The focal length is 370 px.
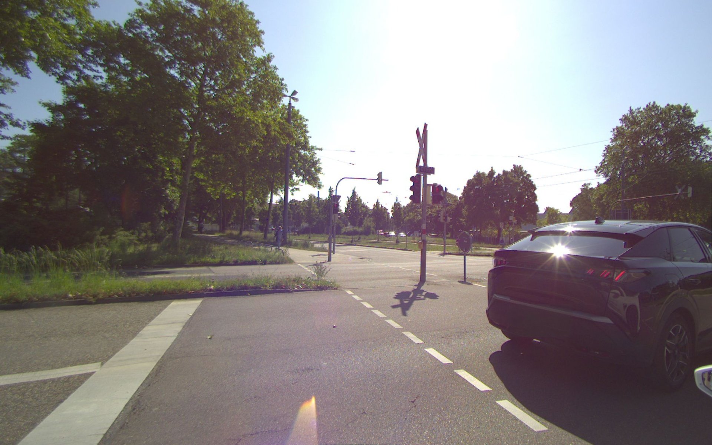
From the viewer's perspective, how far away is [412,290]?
8430 mm

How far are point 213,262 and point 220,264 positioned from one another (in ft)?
3.52

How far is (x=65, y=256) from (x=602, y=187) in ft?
187

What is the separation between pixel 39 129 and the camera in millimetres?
22475

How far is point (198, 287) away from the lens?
7379 mm

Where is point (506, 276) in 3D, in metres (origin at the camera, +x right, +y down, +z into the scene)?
(1.56, 0.52, 3.84)

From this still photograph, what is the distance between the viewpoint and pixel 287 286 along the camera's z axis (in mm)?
8149

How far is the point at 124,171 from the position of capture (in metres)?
22.3

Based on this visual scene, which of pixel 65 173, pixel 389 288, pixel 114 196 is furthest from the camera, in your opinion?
pixel 114 196

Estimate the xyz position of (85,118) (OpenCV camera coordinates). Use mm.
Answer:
(-16483, -6168, 22000)

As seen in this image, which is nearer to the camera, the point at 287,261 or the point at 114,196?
the point at 287,261

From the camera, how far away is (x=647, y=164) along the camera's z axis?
139 feet

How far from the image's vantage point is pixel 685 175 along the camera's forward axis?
136 feet

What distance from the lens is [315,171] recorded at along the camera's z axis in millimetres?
35785

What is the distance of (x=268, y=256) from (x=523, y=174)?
56.1 meters

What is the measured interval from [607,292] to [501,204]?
57.8 m

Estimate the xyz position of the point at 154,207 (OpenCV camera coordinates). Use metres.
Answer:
(-15.82, -1.33, 28.32)

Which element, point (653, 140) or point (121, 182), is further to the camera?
point (653, 140)

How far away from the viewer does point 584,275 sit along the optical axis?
128 inches

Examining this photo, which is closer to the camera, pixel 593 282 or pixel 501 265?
pixel 593 282

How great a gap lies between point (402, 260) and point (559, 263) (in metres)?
15.1

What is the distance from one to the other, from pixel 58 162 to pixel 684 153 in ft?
211

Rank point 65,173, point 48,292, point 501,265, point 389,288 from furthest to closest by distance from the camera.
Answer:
point 65,173, point 389,288, point 48,292, point 501,265
